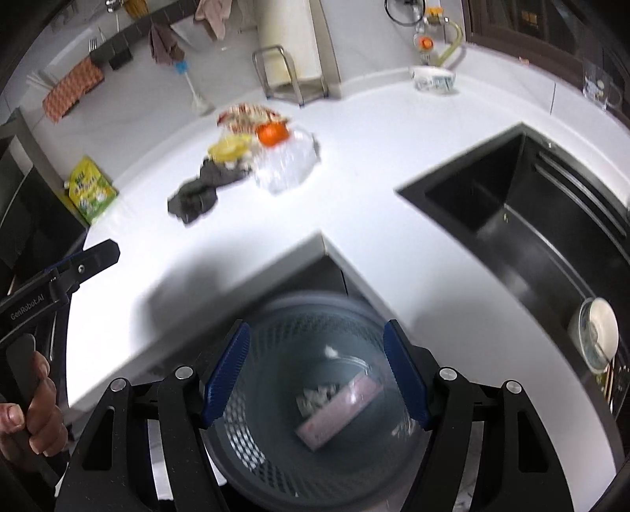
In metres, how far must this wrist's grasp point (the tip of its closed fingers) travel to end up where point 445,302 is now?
0.11

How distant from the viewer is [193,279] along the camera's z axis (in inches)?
9.68

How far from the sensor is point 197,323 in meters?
0.23

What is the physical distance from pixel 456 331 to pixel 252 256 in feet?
0.66

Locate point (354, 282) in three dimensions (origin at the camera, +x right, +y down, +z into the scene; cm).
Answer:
(3.8, 1.3, 23.7)

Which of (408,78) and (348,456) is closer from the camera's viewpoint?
(348,456)

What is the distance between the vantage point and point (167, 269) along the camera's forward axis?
0.875 ft

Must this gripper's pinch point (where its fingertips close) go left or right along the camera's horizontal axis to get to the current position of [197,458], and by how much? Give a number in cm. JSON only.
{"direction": "left", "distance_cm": 3.1}

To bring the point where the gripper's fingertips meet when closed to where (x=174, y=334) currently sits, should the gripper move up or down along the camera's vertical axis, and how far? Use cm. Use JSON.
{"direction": "down", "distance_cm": 3.4}

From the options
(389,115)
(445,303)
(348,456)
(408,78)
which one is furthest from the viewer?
(408,78)

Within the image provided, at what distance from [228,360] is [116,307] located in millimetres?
304

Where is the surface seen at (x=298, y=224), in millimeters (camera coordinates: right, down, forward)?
(-19, -47, 254)

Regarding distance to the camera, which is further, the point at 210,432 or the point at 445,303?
the point at 210,432

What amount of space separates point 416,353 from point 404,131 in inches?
14.26

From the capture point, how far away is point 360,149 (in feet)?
1.03

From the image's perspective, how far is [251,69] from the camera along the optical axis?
1.648 feet

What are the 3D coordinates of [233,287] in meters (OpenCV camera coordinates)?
(-0.082, 0.018, 0.231)

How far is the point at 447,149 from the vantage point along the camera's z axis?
28.2 cm

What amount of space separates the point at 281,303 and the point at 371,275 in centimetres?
12.1

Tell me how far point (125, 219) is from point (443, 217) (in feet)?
1.88

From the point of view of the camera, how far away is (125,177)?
19.99 inches

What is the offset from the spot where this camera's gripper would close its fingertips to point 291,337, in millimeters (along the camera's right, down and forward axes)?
(-38, 63, 217)

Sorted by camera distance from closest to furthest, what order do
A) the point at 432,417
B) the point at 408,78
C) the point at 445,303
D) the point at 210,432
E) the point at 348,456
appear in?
1. the point at 432,417
2. the point at 445,303
3. the point at 210,432
4. the point at 348,456
5. the point at 408,78

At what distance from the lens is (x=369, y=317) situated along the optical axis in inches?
9.78

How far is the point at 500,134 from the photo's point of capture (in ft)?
0.95

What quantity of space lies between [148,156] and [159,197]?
0.28 metres

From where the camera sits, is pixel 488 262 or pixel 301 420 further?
pixel 301 420
